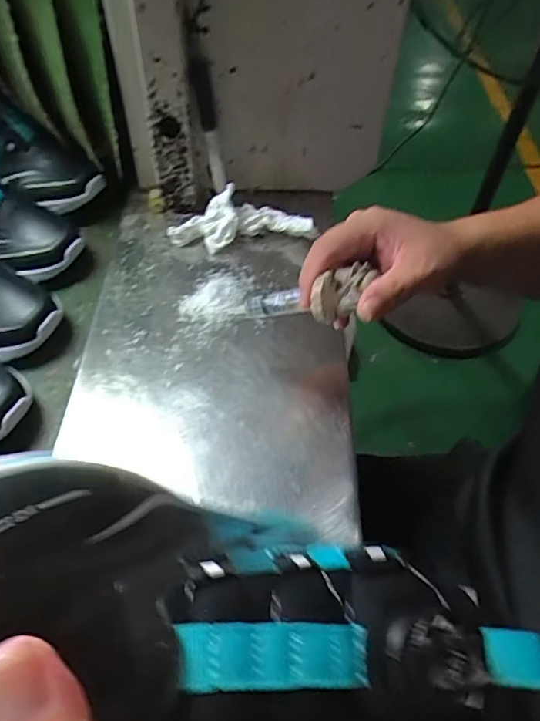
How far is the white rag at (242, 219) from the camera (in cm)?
54.6
